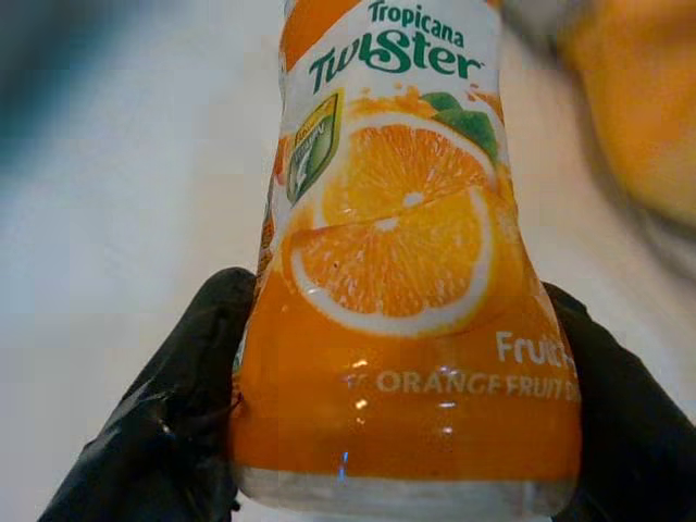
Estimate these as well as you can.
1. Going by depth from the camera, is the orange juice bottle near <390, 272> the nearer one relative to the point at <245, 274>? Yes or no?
Yes.
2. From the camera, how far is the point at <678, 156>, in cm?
12.6
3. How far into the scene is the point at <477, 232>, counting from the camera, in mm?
64
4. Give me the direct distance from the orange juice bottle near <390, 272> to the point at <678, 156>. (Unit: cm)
11.4
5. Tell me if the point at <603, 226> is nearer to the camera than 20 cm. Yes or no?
Yes.
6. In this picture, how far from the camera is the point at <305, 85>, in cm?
8.9
